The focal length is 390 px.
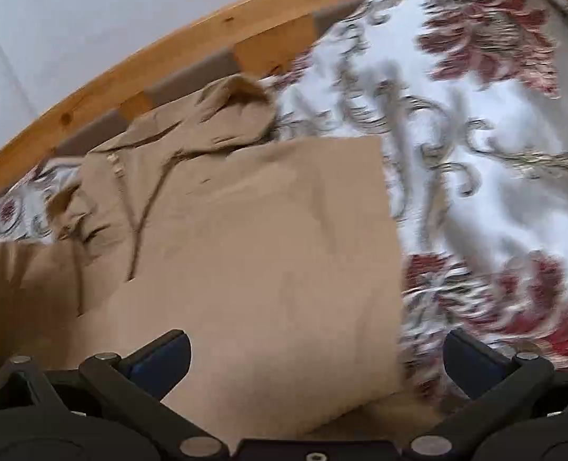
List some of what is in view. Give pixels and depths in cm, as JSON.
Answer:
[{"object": "floral-sheeted bed", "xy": [548, 191], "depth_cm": 23.4}, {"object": "tan hoodie", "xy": [259, 244], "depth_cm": 34.9}]

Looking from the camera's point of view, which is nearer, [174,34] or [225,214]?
[225,214]

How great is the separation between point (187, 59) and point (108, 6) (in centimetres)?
18.2

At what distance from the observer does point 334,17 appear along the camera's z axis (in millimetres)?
506

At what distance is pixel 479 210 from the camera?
0.864 ft

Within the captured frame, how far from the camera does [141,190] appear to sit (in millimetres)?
421

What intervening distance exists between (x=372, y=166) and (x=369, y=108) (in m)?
0.076

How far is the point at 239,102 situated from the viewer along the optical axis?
456mm

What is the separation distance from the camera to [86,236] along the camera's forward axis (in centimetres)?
44.6

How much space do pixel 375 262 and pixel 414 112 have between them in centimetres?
14.7

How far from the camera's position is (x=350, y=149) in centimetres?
35.0

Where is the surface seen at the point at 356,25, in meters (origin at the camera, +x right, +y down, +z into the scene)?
(0.085, -0.253, 0.432)

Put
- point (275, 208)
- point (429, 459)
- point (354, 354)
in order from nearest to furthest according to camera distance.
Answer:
point (429, 459) < point (354, 354) < point (275, 208)

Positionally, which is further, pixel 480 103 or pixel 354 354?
pixel 480 103

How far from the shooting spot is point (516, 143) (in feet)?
0.877

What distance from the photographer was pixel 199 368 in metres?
0.301

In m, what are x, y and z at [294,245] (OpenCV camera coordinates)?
(0.008, 0.013, 0.333)

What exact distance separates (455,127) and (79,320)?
1.403 feet
